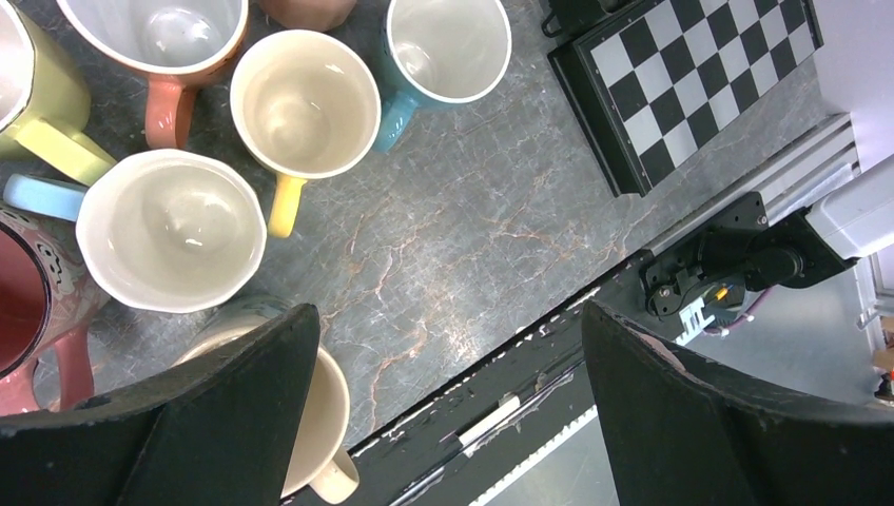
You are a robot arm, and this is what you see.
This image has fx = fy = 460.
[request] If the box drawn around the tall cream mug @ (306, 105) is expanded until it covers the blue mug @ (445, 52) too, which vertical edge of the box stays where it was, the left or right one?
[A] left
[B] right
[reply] A
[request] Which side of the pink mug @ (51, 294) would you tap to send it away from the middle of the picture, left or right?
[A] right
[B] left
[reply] A
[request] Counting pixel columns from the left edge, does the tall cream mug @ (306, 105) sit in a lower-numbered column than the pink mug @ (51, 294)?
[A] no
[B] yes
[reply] A
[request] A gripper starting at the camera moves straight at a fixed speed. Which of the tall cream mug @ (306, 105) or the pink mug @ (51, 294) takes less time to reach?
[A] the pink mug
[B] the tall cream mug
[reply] A
